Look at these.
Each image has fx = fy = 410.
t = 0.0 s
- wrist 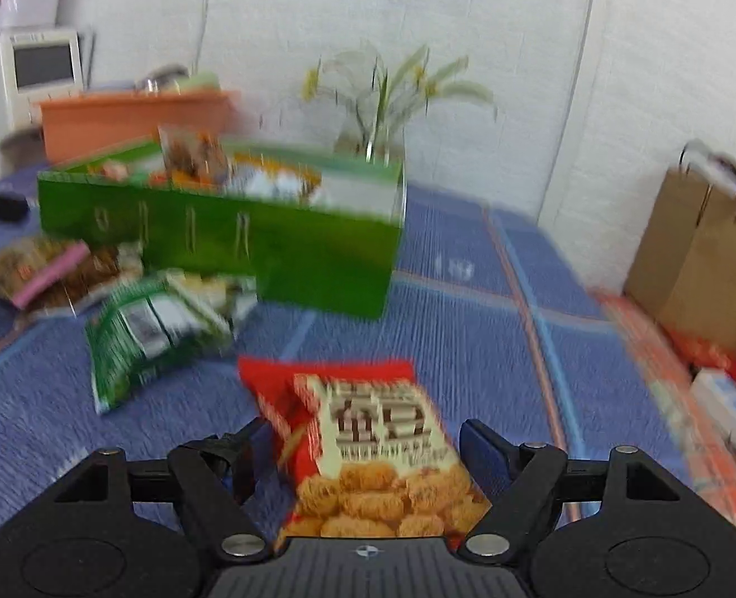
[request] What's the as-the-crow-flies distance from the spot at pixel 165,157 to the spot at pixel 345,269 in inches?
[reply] 6.9 inches
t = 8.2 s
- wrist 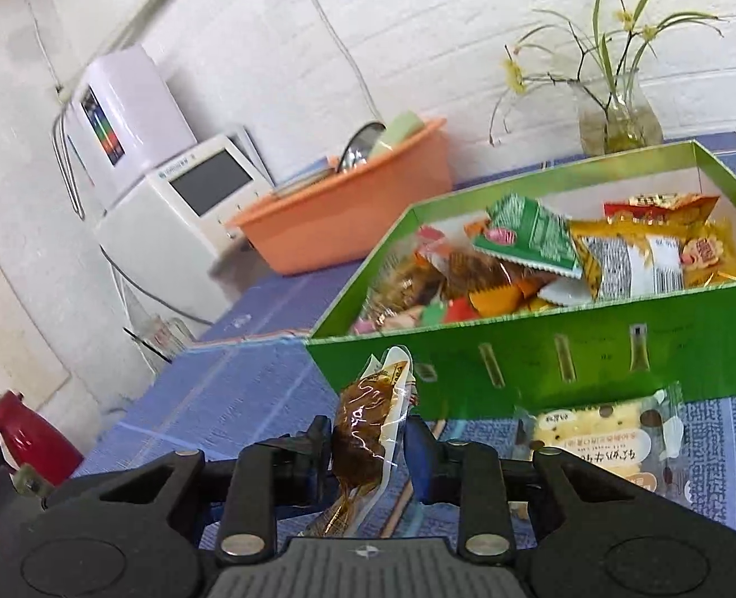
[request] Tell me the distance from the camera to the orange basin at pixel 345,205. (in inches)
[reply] 18.6 inches
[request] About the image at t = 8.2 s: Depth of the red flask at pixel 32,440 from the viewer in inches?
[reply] 22.5 inches
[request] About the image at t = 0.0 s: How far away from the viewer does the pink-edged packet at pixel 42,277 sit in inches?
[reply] 7.9 inches
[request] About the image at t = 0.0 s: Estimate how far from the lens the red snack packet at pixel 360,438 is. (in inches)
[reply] 4.8 inches
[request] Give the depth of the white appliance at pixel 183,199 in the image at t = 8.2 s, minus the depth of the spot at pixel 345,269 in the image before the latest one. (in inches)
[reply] 17.5 inches
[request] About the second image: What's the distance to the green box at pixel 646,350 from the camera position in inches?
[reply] 6.0 inches
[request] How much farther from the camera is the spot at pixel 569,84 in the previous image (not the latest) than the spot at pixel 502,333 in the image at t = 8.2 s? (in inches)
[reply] 14.9 inches
